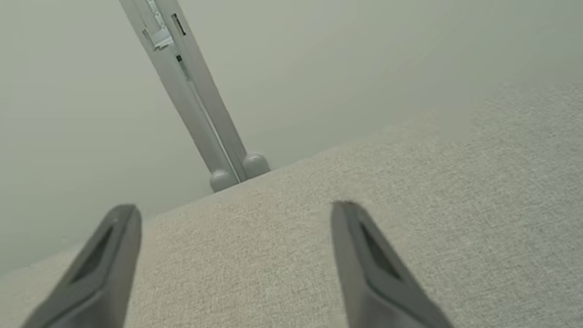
Question: Depth reading at the spot at (164, 49)?
Answer: 26.3 inches

Question: Depth reading at the spot at (187, 282)?
Answer: 13.3 inches

Question: Depth reading at the spot at (510, 212)?
Answer: 12.1 inches

Question: Depth reading at the spot at (449, 266)?
Answer: 11.2 inches

Question: Depth reading at the spot at (81, 154)?
Answer: 28.2 inches

Question: Depth reading at the spot at (207, 181)?
Answer: 30.5 inches

Question: Tell me how far into the scene the spot at (290, 129) sits, measured from the camera.
Answer: 29.6 inches

